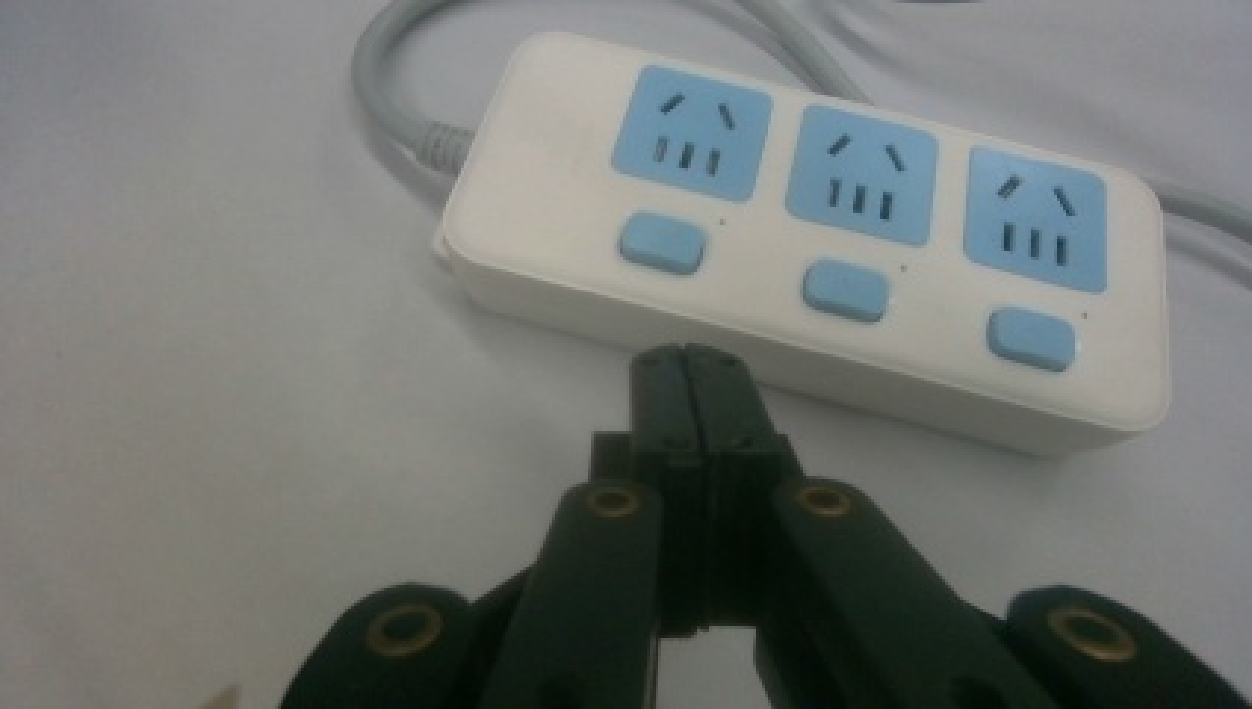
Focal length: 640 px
### i wonder if the white power strip at (828, 223) is wider than 58 mm
yes

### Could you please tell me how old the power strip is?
Sorry, the photo can't show its age.

### How long does the white power strip at (828, 223) measure from end to end, in millimeters?
165

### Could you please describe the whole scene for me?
A white power strip with light blue socket panels and matching blue buttons lies on a pale, cloth-like surface, with a grey cable around it. In the foreground, a dark gripper with its jaws closed reaches up from the bottom of the view towards the strip.

